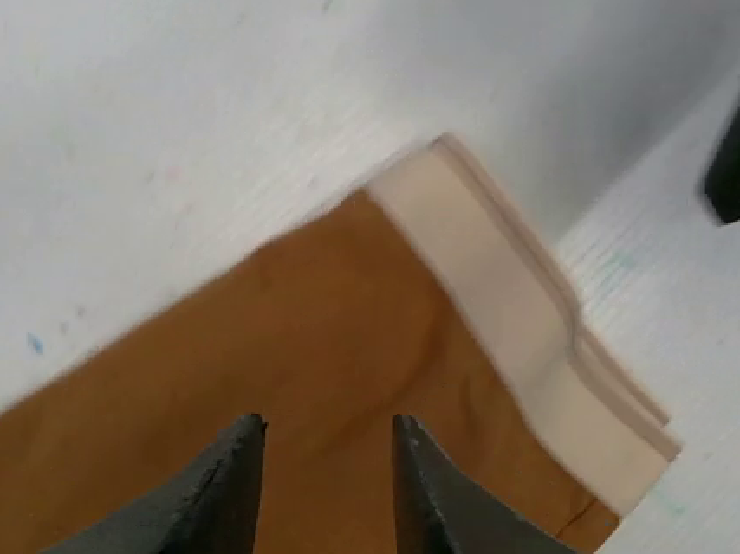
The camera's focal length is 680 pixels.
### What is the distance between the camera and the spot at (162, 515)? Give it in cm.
That's 8.8 centimeters.

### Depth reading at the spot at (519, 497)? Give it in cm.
Depth: 25.6 centimeters.

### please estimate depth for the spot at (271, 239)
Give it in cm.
Maybe 25.3 centimeters.

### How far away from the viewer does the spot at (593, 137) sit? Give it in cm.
The depth is 27.8 centimeters.

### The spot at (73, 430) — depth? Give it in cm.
The depth is 23.1 centimeters.

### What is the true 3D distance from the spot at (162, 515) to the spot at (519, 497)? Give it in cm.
I'd say 19.6 centimeters.

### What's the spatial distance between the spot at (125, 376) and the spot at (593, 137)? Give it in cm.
I get 20.4 centimeters.

